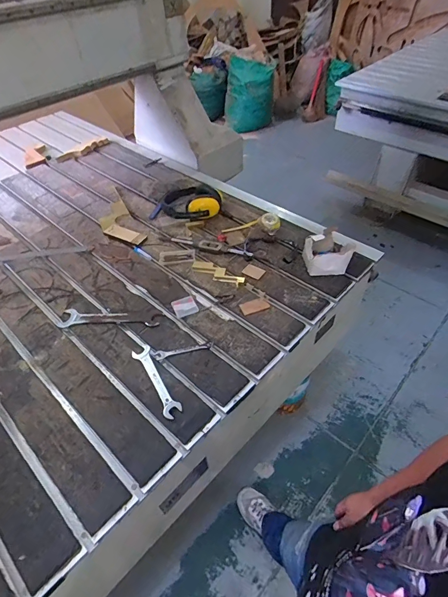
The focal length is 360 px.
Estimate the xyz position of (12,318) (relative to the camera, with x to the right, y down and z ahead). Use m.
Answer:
(-0.523, 0.050, 0.902)

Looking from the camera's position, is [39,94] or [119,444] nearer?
[119,444]

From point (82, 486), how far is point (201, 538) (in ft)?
2.48

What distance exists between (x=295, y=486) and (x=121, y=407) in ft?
2.80

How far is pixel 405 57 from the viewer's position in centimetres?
198.6

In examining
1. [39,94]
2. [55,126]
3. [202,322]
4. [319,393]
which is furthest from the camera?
[55,126]

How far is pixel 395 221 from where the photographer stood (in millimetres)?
2174

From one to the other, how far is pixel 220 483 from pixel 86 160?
4.447ft

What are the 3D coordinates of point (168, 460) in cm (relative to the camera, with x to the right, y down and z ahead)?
(-10.1, 29.3, 65.8)

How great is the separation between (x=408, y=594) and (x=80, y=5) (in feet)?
4.37

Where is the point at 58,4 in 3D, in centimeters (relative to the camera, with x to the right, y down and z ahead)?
(-42.7, -76.1, 94.0)

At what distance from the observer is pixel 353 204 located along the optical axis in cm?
245.2

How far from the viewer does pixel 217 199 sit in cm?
113.4

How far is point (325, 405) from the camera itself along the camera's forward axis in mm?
1479

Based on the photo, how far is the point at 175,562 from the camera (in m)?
1.15

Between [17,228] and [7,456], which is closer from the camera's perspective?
[7,456]

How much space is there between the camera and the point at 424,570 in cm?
23.2

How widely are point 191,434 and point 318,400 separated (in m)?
0.94

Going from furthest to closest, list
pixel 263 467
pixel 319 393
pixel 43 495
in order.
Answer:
pixel 319 393
pixel 263 467
pixel 43 495

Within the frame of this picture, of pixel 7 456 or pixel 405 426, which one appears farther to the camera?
pixel 405 426

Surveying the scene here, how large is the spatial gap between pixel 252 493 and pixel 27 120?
78.01 inches

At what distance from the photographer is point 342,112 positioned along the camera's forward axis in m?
2.08

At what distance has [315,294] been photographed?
91.1 centimetres
